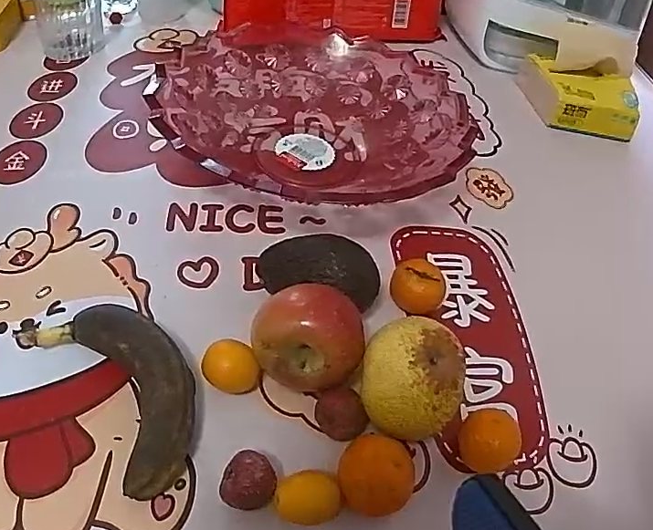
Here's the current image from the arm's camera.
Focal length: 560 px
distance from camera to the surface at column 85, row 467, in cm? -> 28.5 centimetres.
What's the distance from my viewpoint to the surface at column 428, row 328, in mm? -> 312 millimetres.
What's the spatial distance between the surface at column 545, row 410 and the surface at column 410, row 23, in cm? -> 50.8 centimetres.
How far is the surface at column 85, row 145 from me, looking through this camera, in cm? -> 47.1 centimetres.
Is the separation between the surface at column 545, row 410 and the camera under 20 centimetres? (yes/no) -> No.
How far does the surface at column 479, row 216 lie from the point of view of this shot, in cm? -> 48.4 centimetres.
